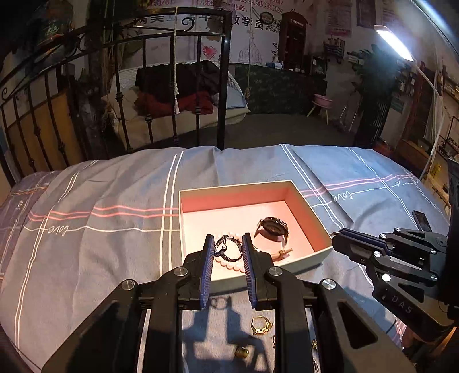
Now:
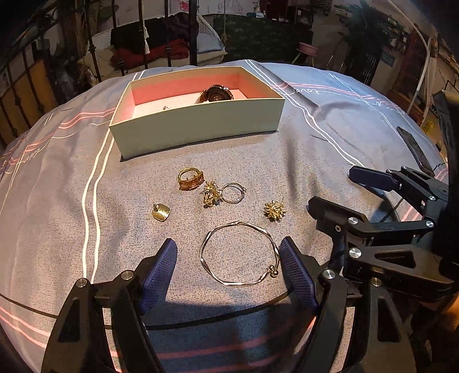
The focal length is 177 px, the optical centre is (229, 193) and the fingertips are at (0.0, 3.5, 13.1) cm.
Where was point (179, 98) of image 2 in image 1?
[230, 211]
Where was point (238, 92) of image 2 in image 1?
[285, 205]
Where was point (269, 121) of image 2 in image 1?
[318, 260]
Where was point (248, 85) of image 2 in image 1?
[295, 200]
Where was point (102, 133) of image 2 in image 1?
[153, 247]
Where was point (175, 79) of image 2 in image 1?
[228, 193]
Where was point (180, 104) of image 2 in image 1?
[233, 223]
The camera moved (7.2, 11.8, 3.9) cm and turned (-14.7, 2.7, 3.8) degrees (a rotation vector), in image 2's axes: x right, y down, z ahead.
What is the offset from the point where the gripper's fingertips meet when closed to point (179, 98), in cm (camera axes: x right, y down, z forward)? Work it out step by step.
Match in image 1: (230, 211)
Lens distortion: too large to triangulate
Depth: about 26.3 cm
Right of the camera: about -8.5 cm
Down from the camera: about -16.3 cm
Offset = (right, down, depth) - fingertips = (-8.5, -16.3, 26.3) - (0.0, 3.5, 13.1) = (-8.5, -19.8, 13.2) cm
Would closing now pinch that exact spot? no
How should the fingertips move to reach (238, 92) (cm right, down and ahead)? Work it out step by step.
Match in image 1: (285, 205)
Lens distortion: too large to triangulate
Depth: about 28.5 cm
Right of the camera: about 1.7 cm
Down from the camera: about -18.5 cm
Offset = (right, down, depth) - fingertips = (1.7, -18.5, 28.5) - (0.0, 3.5, 13.1) = (1.7, -22.0, 15.4) cm
Would closing now pinch that exact spot? no
